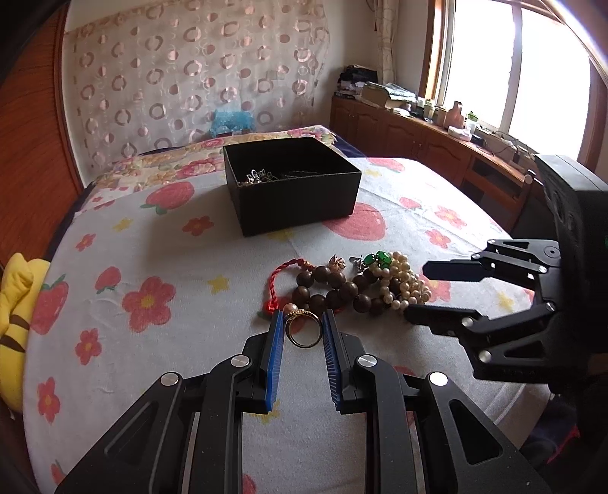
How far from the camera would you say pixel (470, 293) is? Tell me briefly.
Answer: Maybe 194 millimeters.
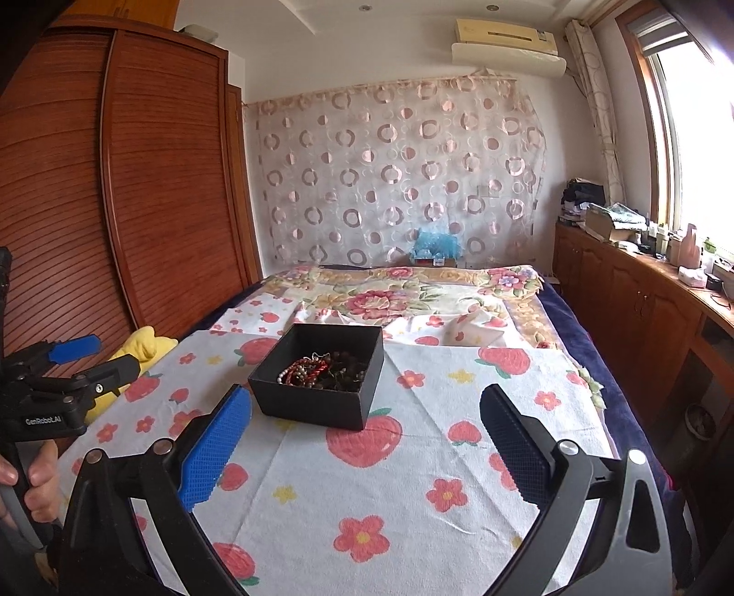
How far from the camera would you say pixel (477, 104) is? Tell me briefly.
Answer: Maybe 1520 millimeters.
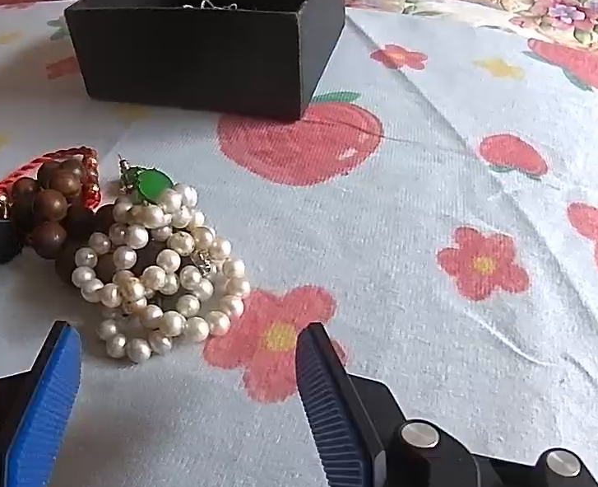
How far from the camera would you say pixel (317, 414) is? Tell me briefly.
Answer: Maybe 106 millimeters.
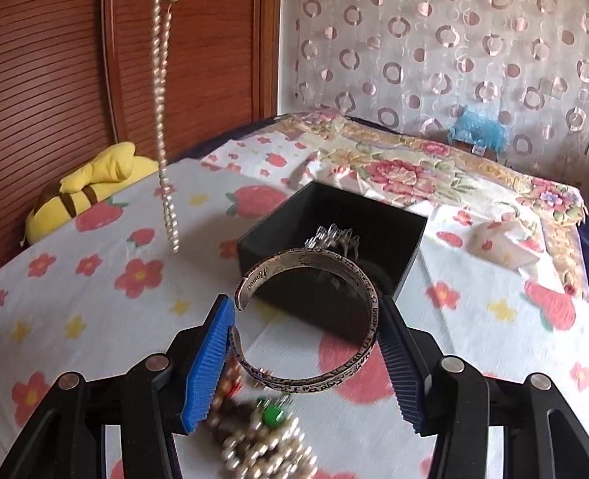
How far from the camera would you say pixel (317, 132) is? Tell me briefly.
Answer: Maybe 1287 millimeters.
